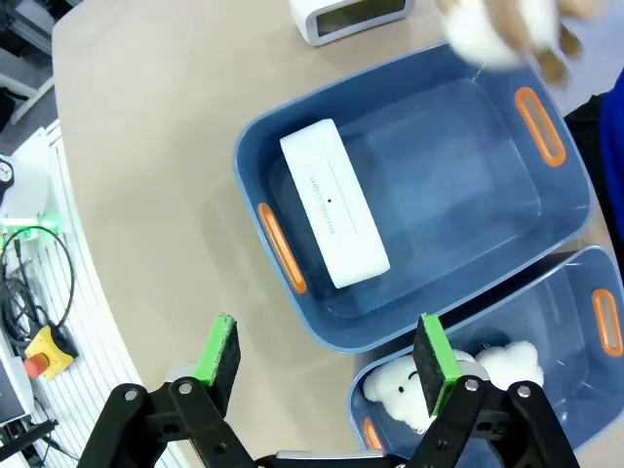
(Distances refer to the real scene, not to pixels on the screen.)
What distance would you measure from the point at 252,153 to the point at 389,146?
14.1cm

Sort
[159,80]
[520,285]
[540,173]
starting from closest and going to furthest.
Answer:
[520,285]
[540,173]
[159,80]

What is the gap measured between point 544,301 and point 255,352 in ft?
1.071

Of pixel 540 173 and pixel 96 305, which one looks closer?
pixel 540 173

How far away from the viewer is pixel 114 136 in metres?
0.356

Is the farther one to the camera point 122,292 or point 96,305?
point 96,305

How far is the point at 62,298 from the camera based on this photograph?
0.513 m

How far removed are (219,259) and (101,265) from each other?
14.9 centimetres

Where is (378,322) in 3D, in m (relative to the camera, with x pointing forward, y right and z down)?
(0.298, 0.057, 0.070)

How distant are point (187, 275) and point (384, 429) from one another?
27.2 centimetres

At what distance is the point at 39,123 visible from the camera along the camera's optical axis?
109.8cm

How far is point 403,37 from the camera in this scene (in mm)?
345

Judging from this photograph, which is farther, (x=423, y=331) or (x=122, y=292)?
(x=122, y=292)

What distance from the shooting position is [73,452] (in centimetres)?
51.8

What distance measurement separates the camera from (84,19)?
14.03 inches

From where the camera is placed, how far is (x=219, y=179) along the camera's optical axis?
35.4 cm

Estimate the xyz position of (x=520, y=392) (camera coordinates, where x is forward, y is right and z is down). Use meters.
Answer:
(0.086, 0.062, 0.045)

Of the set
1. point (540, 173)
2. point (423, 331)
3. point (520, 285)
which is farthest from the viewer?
point (540, 173)

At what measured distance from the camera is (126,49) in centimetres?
35.5

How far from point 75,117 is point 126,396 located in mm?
415

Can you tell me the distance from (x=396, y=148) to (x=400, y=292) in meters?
0.143

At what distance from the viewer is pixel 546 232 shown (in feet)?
0.979

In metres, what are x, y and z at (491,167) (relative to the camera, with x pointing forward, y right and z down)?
(0.339, 0.190, -0.078)
